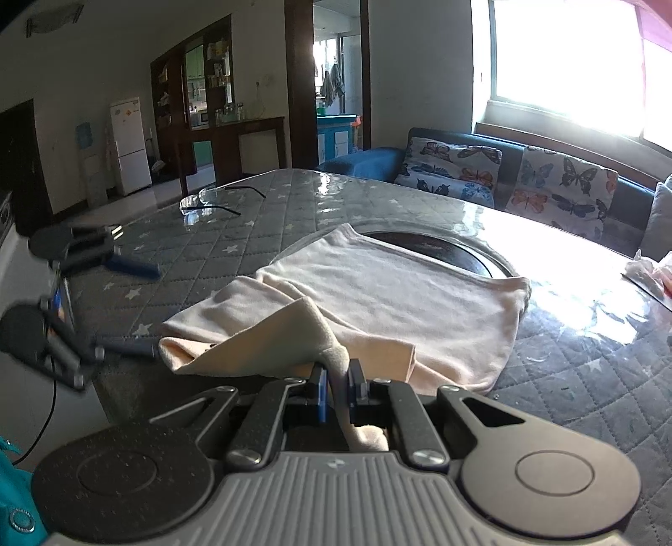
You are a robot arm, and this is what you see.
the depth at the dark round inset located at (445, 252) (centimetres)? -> Approx. 41.5 centimetres.
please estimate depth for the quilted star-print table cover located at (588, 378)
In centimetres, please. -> Approx. 20.8 centimetres.
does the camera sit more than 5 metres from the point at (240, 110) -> No.
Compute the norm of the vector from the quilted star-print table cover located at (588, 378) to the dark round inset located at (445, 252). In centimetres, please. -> Approx. 25.9 centimetres.
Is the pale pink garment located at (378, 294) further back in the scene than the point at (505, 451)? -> Yes.
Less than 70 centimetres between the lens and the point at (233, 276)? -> Yes.
